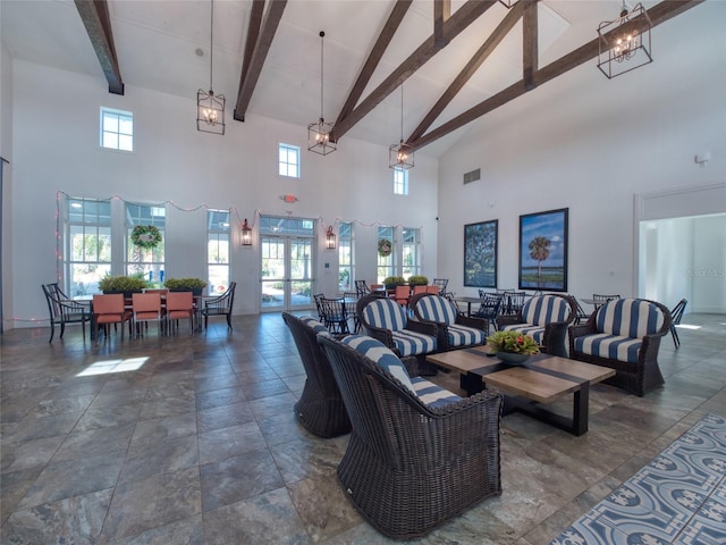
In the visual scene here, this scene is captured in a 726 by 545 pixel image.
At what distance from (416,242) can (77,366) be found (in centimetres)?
935

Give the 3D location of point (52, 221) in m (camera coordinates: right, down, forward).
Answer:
(-6.33, -1.03, 6.47)

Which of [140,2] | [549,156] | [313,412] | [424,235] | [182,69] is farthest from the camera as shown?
[424,235]

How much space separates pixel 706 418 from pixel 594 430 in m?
1.07

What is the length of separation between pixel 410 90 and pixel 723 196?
6856mm

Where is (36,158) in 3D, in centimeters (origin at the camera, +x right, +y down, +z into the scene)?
(-653, -228, 635)

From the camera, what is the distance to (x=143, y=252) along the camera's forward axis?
24.0 feet

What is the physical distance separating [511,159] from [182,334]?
30.6 ft

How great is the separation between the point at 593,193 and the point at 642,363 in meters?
5.64

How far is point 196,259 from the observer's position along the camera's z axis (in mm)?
7758

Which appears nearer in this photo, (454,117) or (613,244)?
(613,244)

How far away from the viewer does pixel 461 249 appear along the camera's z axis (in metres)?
10.6

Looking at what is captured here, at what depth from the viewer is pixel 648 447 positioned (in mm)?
2238

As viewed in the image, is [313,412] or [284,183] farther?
[284,183]

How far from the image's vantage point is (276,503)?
1702 mm

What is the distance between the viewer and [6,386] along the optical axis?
3.28 m

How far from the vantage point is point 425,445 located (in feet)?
4.94

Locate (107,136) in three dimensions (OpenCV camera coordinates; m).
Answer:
(-5.58, -2.96, 6.92)

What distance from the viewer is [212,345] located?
5.08 meters

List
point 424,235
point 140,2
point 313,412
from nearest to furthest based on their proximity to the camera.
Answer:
1. point 313,412
2. point 140,2
3. point 424,235

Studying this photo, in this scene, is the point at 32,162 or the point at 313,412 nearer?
the point at 313,412

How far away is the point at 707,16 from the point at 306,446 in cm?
957

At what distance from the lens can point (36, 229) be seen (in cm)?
639
